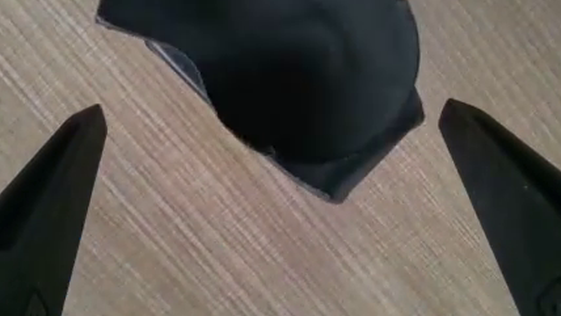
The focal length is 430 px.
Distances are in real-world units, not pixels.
The estimated distance from the spot at pixel x=100, y=37 to the spot at pixel x=304, y=241 is 0.131 meters.
The estimated distance from the spot at pixel x=497, y=26 to the spot at pixel x=121, y=118 is 0.171 meters.
The estimated distance from the spot at pixel x=93, y=95 to the spot at pixel x=195, y=237 is 0.080 meters.
Judging by eye, the spot at pixel x=45, y=89 is 0.183 meters from the camera.
The depth at the spot at pixel x=100, y=37 is 0.182 meters.
